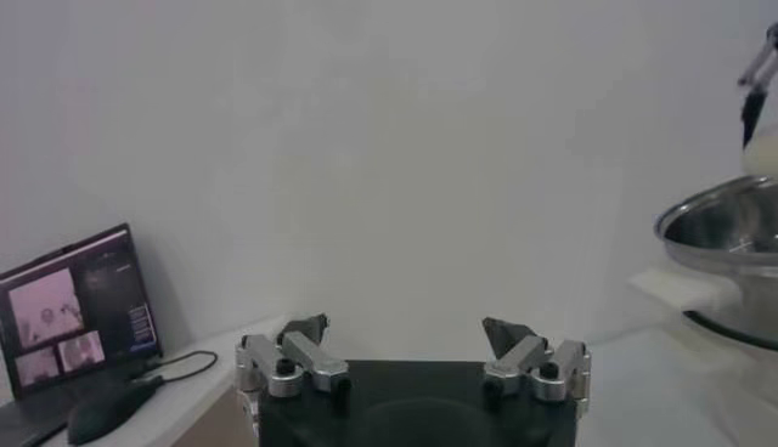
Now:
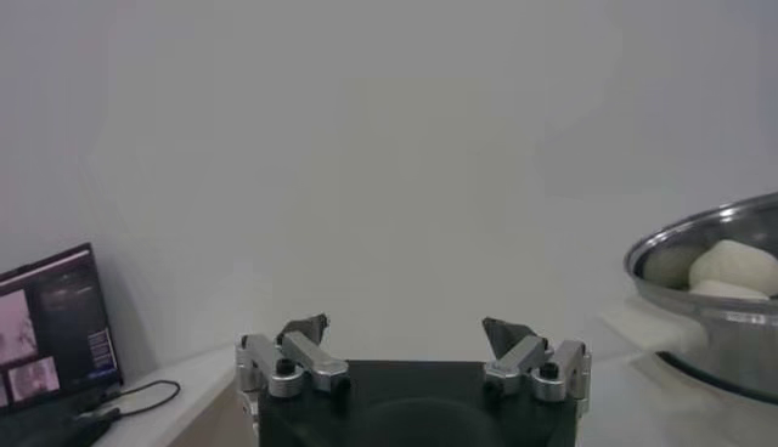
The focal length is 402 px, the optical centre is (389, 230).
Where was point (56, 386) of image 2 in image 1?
[102, 358]
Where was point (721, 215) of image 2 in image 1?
[757, 181]
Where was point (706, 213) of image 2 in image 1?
[742, 179]
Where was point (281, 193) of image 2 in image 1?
[307, 171]
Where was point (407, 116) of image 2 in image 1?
[431, 90]
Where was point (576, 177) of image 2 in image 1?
[604, 149]
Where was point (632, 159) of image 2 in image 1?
[662, 129]
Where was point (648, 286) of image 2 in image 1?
[682, 248]
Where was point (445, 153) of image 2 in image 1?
[470, 127]
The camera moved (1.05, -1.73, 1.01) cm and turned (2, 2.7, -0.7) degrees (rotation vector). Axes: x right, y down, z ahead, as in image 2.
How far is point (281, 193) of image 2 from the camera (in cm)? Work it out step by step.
In image 1: (307, 171)
Lens distortion: small
Without the rotation = (307, 171) rotated by (-2, -2.7, 0.7) degrees = (288, 184)
Disparity in y = 184 - 193 = -9 px, too small to triangulate
Depth ~ 69.5 cm
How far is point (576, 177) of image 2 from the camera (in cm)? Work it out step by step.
In image 1: (604, 149)
Lens distortion: small
Without the rotation = (604, 149) rotated by (-2, -2.7, 0.7) degrees = (580, 168)
Disparity in y = 168 - 177 = -9 px, too small to triangulate
Depth ~ 62.9 cm
